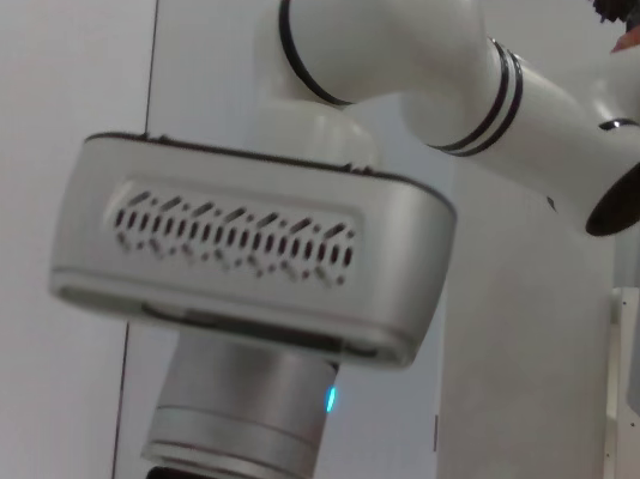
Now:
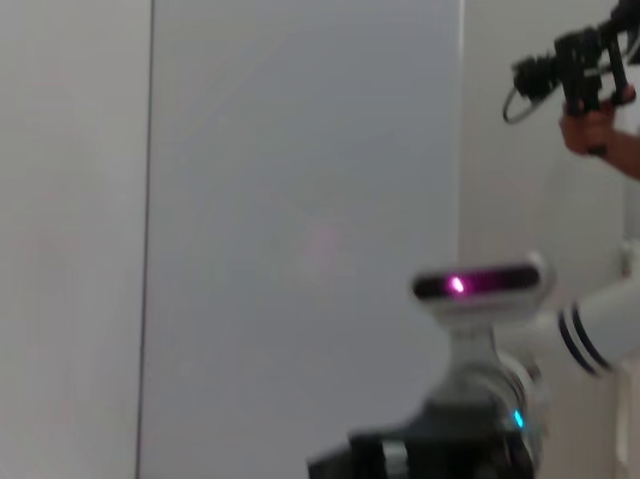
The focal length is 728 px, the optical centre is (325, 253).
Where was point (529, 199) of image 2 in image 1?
[520, 243]
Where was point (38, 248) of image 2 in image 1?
[26, 253]
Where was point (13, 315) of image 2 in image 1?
out of view
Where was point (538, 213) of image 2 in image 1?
[529, 258]
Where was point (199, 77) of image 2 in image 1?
[199, 97]
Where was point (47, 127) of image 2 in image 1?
[44, 133]
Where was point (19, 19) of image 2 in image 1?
[24, 24]
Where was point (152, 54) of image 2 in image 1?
[154, 72]
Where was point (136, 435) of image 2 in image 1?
[112, 455]
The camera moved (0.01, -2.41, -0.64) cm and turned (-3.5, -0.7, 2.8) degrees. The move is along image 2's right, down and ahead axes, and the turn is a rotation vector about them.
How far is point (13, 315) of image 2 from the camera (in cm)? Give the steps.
Match in image 1: out of view, so can't triangulate
Estimated depth ~ 69.3 cm
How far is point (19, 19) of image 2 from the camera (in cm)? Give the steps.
Match in image 1: (24, 24)
Lens distortion: small
With the camera's turn undone = (24, 24) rotated by (3.5, 0.7, -2.8) degrees = (16, -9)
Shift in y = -9 - 19 = -28 px
Pixels from centre = -9 - 253 = -262 px
Depth = (focal length * move down - pixels from centre * move ahead) / shift = (728 * (-2.41) - (-262) * (-0.64)) / (-28) = (-1754.48 - 167.68) / (-28) = -1922.16 / (-28) = 68.6 cm
